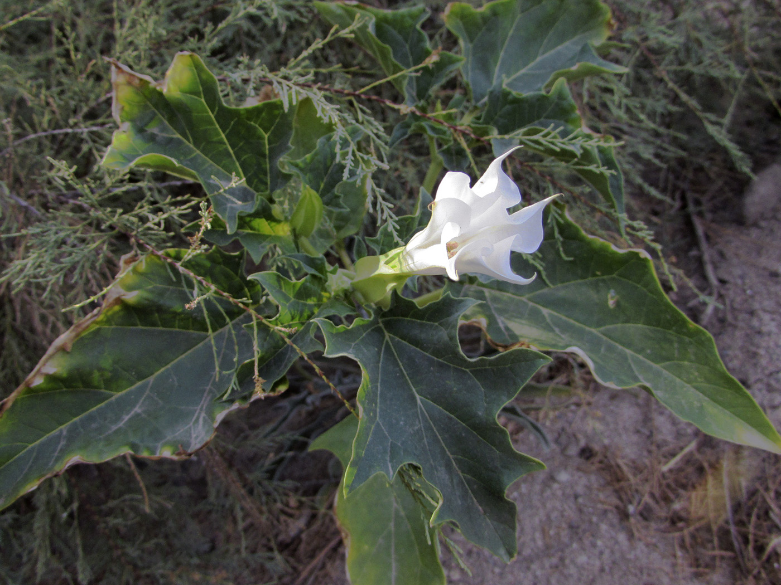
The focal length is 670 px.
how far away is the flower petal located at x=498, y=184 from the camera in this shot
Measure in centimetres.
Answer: 19.7 cm
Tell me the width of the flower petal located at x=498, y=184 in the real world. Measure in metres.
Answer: 0.015 m
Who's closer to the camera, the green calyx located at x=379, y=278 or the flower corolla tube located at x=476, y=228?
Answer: the flower corolla tube
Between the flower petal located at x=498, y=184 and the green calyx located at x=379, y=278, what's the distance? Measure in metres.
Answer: 0.058 m
